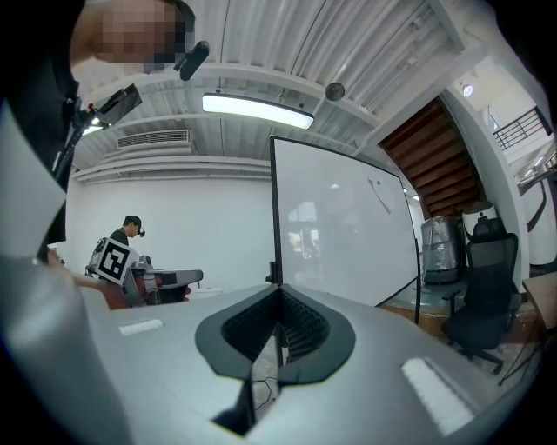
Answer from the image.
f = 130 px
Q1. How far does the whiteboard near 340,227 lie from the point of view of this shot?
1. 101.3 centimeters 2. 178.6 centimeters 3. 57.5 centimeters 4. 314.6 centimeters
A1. 3.

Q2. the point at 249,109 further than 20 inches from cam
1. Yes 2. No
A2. 1.

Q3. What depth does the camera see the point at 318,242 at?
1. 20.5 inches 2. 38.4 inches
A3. 1.

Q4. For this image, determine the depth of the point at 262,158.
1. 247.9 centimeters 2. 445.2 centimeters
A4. 1.

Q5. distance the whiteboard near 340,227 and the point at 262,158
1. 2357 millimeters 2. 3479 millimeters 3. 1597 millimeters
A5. 1.

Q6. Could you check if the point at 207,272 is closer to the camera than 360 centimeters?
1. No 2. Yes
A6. 2.

